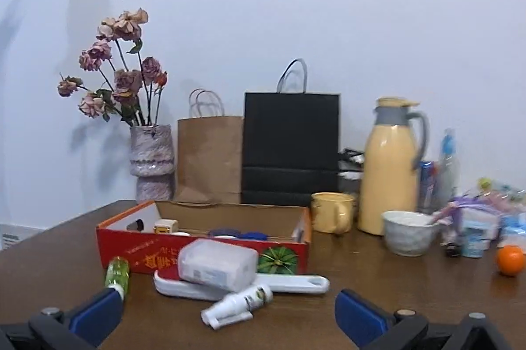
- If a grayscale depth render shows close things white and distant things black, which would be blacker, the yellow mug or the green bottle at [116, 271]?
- The yellow mug.
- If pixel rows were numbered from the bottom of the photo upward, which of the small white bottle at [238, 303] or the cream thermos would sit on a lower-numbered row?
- The small white bottle.
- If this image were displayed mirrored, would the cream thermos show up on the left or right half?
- Left.
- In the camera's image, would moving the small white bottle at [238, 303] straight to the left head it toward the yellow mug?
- No.
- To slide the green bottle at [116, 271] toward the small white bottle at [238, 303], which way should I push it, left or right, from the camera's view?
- Right.
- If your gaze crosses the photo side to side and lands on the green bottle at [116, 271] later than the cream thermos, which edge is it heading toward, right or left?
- Left.
